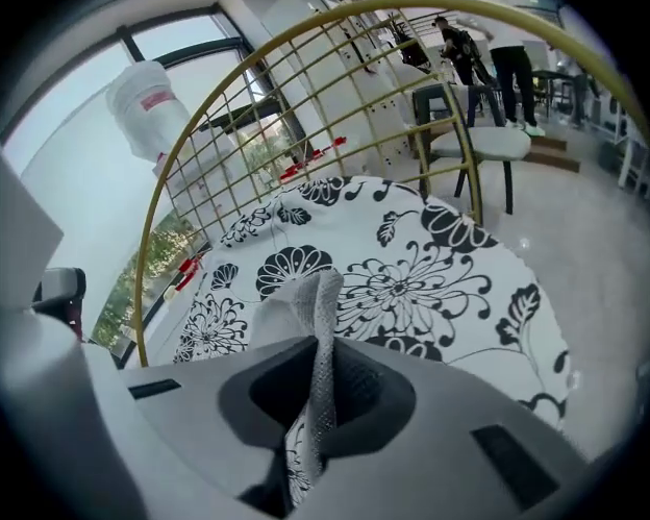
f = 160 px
[request] Tell me which of the surface at [391, 152] and the surface at [376, 292] is more distant from the lens.
[reply] surface at [391, 152]
[request] From where this photo was taken, how far away is the surface at [352, 227], in centimeters? A rough figure will do. Just the number.
[reply] 14
[request] How far is the surface at [376, 292] away from the surface at [391, 152], in centimeters? A rough figure will do. Just the number.
[reply] 153
